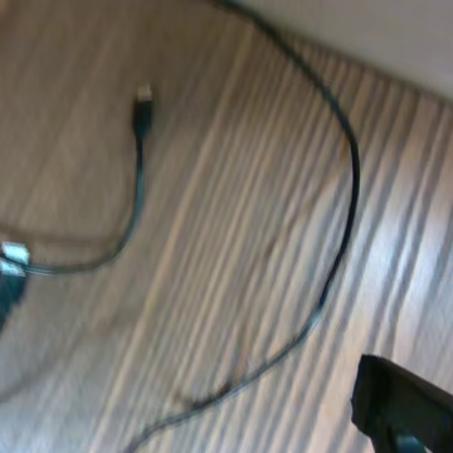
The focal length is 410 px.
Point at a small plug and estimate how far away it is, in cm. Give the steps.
Pixel: (144, 98)
Edges: (142, 84), (142, 140)
Size in the image = 140 - 84 = 56 px
True size ≈ 2.9 cm
Distance from the camera = focal length * true size / size in the image = 410 * 2.9 / 56 = 21.2 cm
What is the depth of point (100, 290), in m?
0.210
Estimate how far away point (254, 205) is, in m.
0.216
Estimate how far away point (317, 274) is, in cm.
21.8
